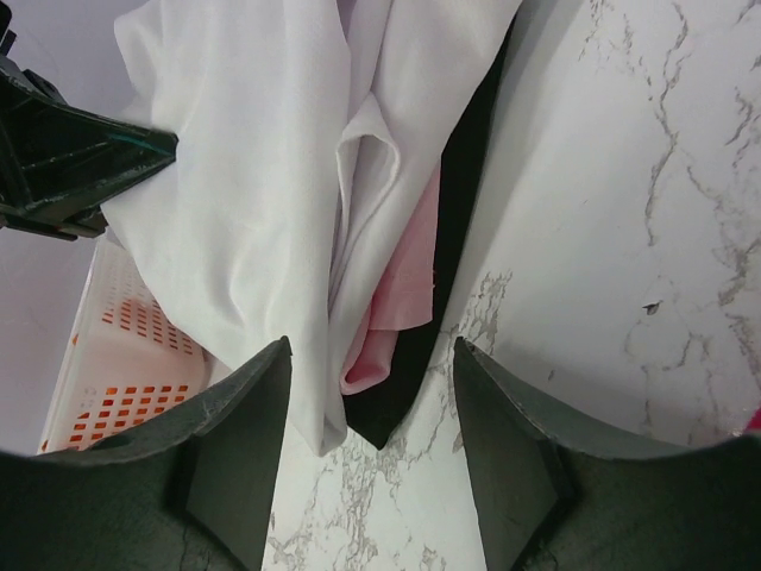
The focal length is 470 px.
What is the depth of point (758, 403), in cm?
9.3
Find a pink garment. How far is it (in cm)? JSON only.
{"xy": [402, 297], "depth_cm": 16.9}
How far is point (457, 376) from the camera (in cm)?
14.4
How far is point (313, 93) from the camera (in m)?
0.153
